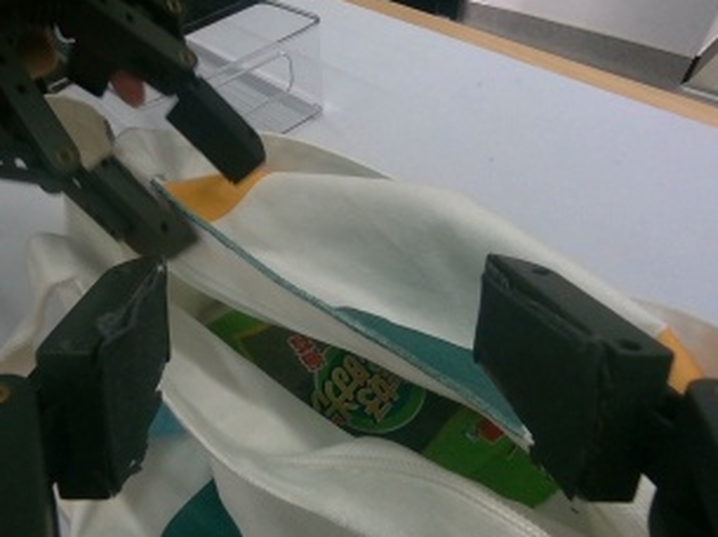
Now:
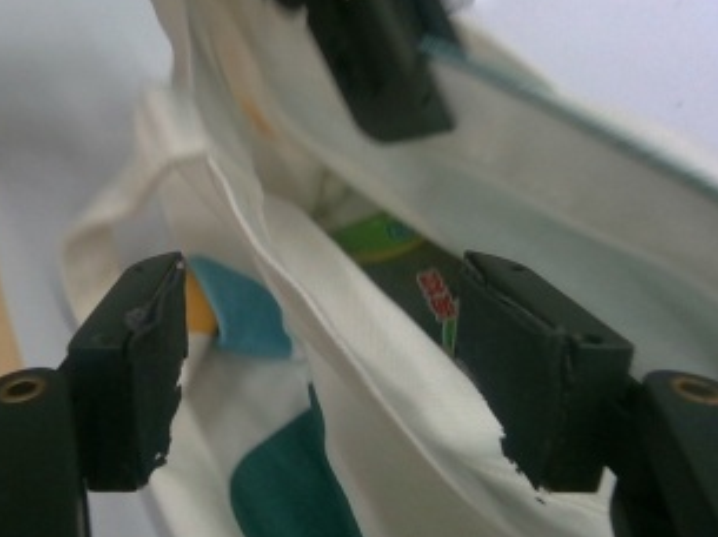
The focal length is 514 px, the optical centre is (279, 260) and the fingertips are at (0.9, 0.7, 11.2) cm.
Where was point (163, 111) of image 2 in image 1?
[41, 252]
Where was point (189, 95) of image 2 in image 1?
[64, 235]
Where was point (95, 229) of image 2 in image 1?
[19, 348]
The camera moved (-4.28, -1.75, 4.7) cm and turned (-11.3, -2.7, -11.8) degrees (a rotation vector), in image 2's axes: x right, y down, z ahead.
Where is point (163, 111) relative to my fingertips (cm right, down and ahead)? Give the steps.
Same point in image 1: (41, 252)
Lens distortion: small
Without the rotation = (41, 252) rotated by (11.3, 2.7, 11.8) degrees = (80, 104)
Parallax in x = 80 - 163 = -83 px
Pixels from centre = 80 - 279 = -199 px
Depth = (focal length * move right - pixels from centre * move ahead) / parallax = (514 * (-4.28) - (-199) * 4.7) / (-83) = (-2199.92 - (-935.3)) / (-83) = -1264.62 / (-83) = 15.2 cm
Right of the camera = (x - centre x) * depth / focal length = (163 - 279) * 15.2 / 514 = -3.4 cm
Down from the camera = (y - centre y) * depth / focal length = (111 - 260) * 15.2 / 514 = -4.4 cm
From the fingertips = (right, down, depth) - fingertips = (-3.4, -4.4, 15.2) - (0.9, 0.7, 11.2) = (-4.3, -5.1, 4.0) cm
If I closed now, would that point be between the fingertips? no
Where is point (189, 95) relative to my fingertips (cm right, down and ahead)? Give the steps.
Same point in image 1: (64, 235)
Lens distortion: small
Without the rotation = (64, 235) rotated by (11.3, 2.7, 11.8) degrees = (105, 91)
Parallax in x = 105 - 189 = -84 px
Pixels from centre = 105 - 279 = -174 px
Depth = (focal length * move right - pixels from centre * move ahead) / parallax = (514 * (-4.28) - (-174) * 4.7) / (-84) = (-2199.92 - (-817.8)) / (-84) = -1382.12 / (-84) = 16.5 cm
Right of the camera = (x - centre x) * depth / focal length = (189 - 279) * 16.5 / 514 = -2.9 cm
Down from the camera = (y - centre y) * depth / focal length = (95 - 260) * 16.5 / 514 = -5.3 cm
From the fingertips = (right, down, depth) - fingertips = (-2.9, -5.3, 16.5) - (0.9, 0.7, 11.2) = (-3.8, -6.0, 5.3) cm
If I closed now, would that point be between the fingertips? no
